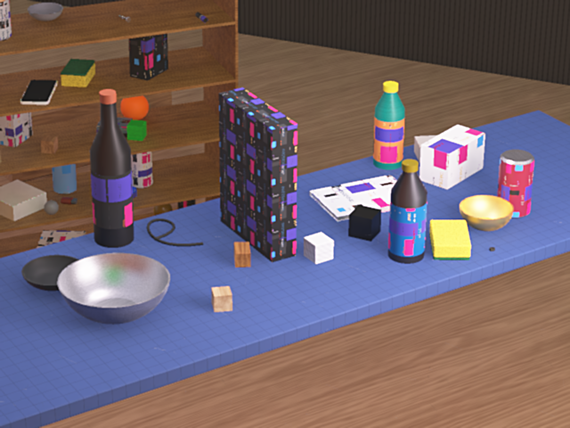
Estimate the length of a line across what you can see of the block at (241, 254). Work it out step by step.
True span ~ 4.8 cm
Opposite edges: (241, 242), (241, 267)
Span in the image = 267 - 242 = 25 px
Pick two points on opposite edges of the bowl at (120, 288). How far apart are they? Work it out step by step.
True span ~ 18.7 cm
Opposite edges: (59, 288), (166, 288)
Span in the image = 166 - 59 = 107 px
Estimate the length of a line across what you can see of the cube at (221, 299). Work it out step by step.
True span ~ 4.1 cm
Opposite edges: (221, 287), (222, 310)
Span in the image = sqrt((222 - 221)**2 + (310 - 287)**2) = 23 px
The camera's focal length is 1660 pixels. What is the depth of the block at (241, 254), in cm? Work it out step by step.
Depth = focal length * true span / span in the image = 1660 * 4.8 / 25 = 318.7 cm
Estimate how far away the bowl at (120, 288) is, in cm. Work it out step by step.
Depth = focal length * true span / span in the image = 1660 * 18.7 / 107 = 290.1 cm
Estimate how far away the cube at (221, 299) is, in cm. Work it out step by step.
Depth = focal length * true span / span in the image = 1660 * 4.1 / 23 = 295.9 cm
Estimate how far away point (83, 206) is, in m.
4.622
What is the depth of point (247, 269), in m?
3.056
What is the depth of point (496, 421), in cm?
400.2
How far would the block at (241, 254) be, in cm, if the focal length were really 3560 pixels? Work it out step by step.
Depth = focal length * true span / span in the image = 3560 * 4.8 / 25 = 683.5 cm
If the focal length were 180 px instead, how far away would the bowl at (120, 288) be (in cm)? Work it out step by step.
Depth = focal length * true span / span in the image = 180 * 18.7 / 107 = 31.5 cm
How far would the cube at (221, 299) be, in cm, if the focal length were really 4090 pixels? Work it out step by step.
Depth = focal length * true span / span in the image = 4090 * 4.1 / 23 = 729.1 cm
